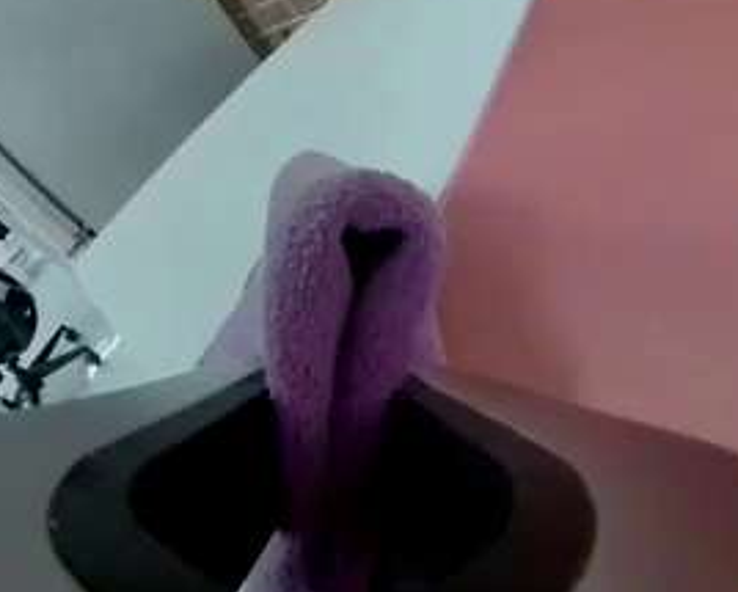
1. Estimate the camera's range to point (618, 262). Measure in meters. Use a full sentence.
The distance from the camera to point (618, 262) is 0.127 m.
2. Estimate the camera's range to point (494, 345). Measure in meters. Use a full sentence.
The distance from the camera to point (494, 345) is 0.138 m.
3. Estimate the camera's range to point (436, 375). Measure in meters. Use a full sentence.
The distance from the camera to point (436, 375) is 0.100 m.
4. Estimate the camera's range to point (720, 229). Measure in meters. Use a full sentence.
The distance from the camera to point (720, 229) is 0.112 m.
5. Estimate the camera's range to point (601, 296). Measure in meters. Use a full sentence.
The distance from the camera to point (601, 296) is 0.126 m.
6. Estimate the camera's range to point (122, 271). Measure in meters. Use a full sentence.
The distance from the camera to point (122, 271) is 0.316 m.
